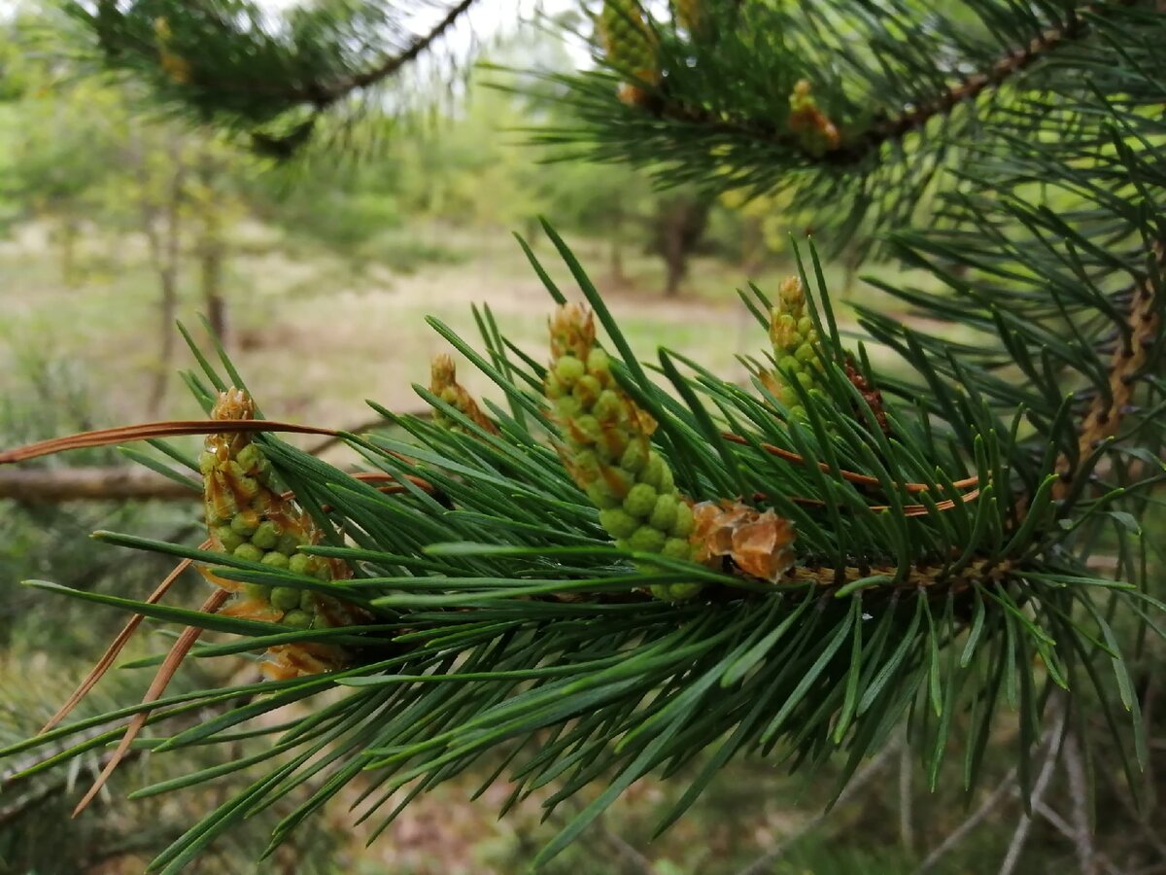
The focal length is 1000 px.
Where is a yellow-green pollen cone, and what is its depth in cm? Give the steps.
Pixel: (613, 449)
Opposite edges: (555, 314), (681, 599)
Size in pixels = √((681 − 555)² + (599 − 314)²) = 312 px
Actual size ≈ 3.6 cm
Depth = focal length × actual size / size in pixels = 1000 × 3.6 / 312 = 11.5 cm
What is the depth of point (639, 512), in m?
0.122
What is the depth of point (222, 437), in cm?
13.5
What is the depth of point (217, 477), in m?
0.131
